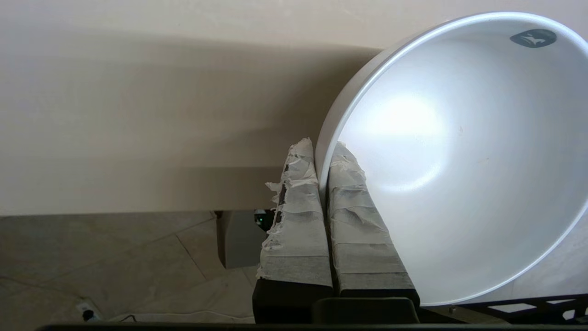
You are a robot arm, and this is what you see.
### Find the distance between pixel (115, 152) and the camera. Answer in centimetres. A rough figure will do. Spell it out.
Seventeen centimetres.

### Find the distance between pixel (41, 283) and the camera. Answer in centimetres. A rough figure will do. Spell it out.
One hundred twenty-six centimetres.

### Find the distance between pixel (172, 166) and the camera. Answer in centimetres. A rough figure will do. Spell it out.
Nineteen centimetres.

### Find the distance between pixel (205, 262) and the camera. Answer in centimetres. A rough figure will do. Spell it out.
One hundred forty-one centimetres.

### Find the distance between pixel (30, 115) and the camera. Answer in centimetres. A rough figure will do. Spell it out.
Fifteen centimetres.

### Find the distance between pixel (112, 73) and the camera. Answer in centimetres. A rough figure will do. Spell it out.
Fifteen centimetres.

